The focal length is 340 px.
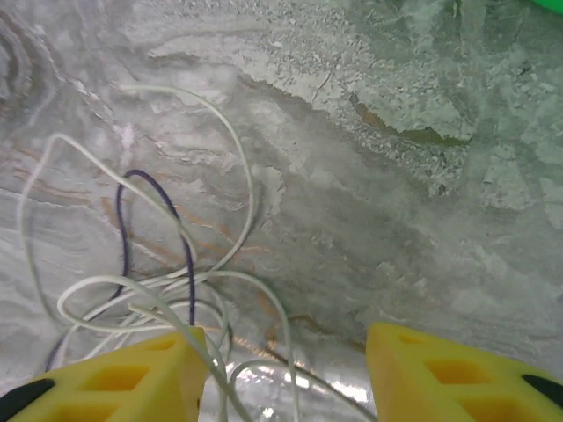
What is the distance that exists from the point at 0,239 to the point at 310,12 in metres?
0.160

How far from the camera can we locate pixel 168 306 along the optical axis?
130 millimetres

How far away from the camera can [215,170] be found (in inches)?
4.97

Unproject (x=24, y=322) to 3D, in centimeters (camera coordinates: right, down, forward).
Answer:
(-11.2, 4.8, 14.8)

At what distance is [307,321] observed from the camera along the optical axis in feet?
0.388

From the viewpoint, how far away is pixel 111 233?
0.137m

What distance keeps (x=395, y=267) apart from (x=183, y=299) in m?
0.078

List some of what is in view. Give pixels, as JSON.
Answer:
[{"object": "dark cable", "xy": [188, 254]}]

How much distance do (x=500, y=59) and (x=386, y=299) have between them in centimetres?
8.2

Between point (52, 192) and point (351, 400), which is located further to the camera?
point (52, 192)

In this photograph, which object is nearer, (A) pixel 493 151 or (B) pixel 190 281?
(A) pixel 493 151

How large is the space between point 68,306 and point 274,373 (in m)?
0.091

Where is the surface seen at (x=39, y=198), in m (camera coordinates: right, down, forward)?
(-0.104, -0.006, 0.146)

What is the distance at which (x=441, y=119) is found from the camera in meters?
0.108

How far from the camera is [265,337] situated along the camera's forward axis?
12.2cm

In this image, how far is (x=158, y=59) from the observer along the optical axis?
13.2 centimetres

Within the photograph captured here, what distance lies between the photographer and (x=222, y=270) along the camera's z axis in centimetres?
12.6
